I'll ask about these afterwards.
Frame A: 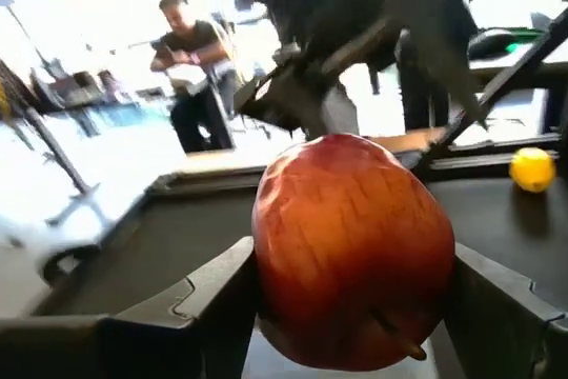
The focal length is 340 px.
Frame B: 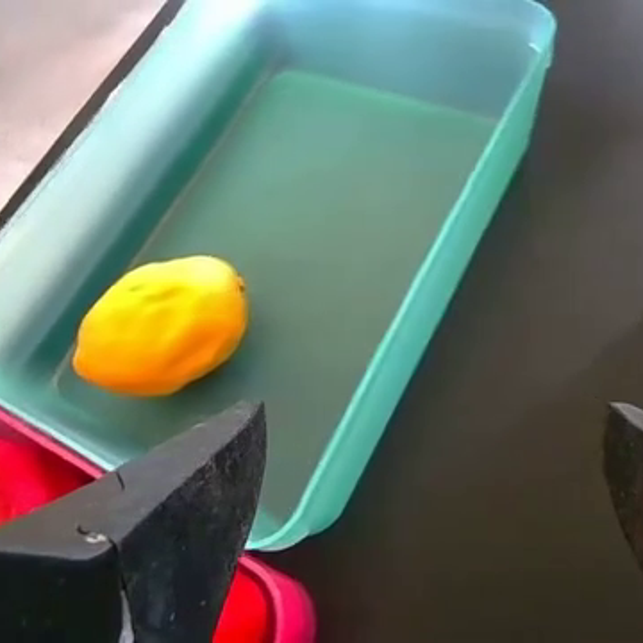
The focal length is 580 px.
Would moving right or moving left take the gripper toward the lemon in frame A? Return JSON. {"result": "right"}
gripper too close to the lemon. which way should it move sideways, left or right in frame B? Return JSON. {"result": "right"}
